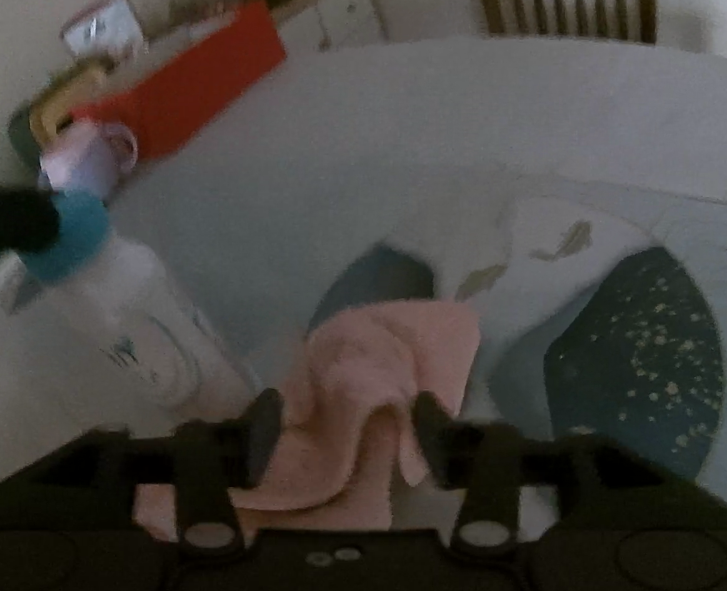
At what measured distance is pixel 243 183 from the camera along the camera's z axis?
44.2 cm

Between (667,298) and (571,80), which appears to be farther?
(571,80)

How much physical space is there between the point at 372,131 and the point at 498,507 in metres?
0.42

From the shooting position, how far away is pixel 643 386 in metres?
0.21

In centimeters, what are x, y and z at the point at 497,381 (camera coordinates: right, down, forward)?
(7.1, 4.5, 23.6)

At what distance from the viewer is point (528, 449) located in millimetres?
84

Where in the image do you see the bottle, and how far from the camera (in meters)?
(140, 329), 0.168 meters

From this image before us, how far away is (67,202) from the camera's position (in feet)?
0.47

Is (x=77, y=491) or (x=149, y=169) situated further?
(x=149, y=169)

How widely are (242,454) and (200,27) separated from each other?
83.6 centimetres

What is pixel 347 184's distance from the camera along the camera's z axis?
38.8 cm

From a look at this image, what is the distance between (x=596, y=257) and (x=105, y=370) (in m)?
0.36

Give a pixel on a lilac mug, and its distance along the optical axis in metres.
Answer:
(90,154), 0.466 metres

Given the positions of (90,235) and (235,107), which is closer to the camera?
(90,235)

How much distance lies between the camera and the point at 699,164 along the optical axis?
0.29 meters

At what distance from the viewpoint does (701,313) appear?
22.0 cm

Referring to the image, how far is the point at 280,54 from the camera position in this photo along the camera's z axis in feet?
2.16

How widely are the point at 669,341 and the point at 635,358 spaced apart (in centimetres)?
2.5

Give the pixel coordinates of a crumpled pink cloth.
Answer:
(384, 348)

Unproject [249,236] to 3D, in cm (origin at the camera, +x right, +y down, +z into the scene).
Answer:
(-9.5, -4.9, 37.8)
